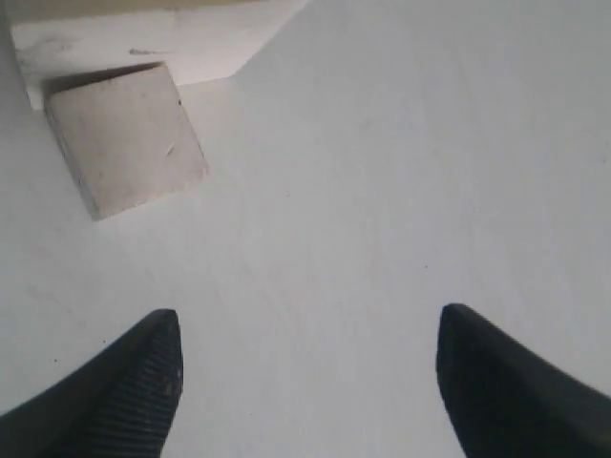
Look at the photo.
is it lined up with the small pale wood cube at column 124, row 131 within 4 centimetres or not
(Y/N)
N
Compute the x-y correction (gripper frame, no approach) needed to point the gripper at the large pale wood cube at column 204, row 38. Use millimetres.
It's 32 millimetres left and 72 millimetres up.
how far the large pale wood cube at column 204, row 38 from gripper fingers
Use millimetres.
Something like 98 millimetres.
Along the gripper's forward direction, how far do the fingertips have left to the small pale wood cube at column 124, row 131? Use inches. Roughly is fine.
I'd say 2 inches.
